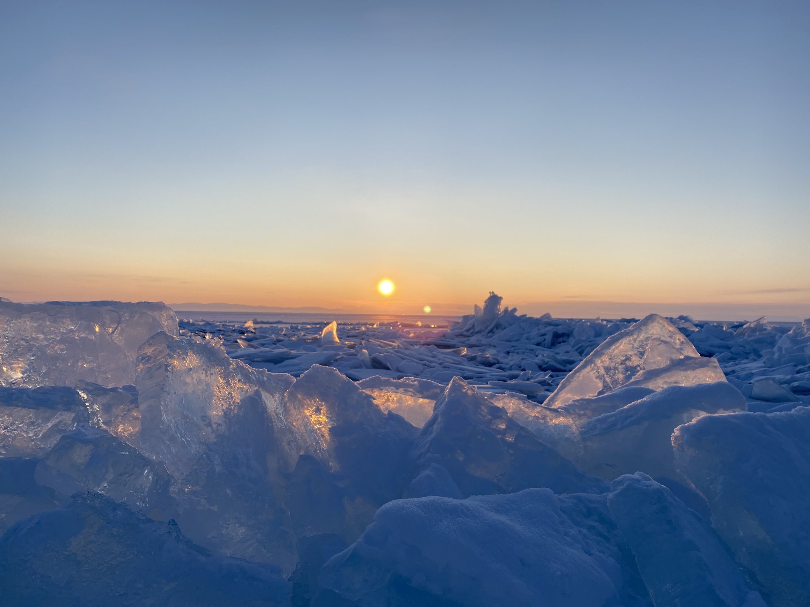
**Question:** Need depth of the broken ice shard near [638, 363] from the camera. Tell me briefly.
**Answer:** Along the camera's viewing axis, the broken ice shard near [638, 363] is 165 cm out.

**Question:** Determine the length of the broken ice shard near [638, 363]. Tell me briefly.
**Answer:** In real life, the broken ice shard near [638, 363] is about 45 cm long.

